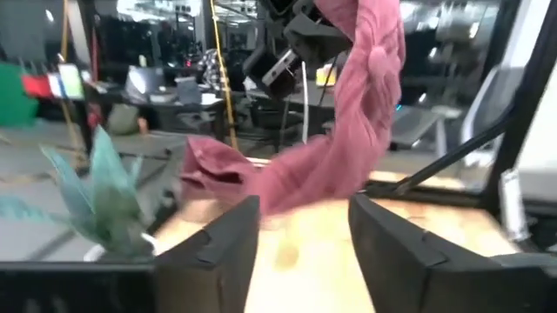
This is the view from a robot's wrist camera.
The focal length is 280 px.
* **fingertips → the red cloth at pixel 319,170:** 3.7 inches
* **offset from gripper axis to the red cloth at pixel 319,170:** 0.7 inches to the right and 0.8 inches down
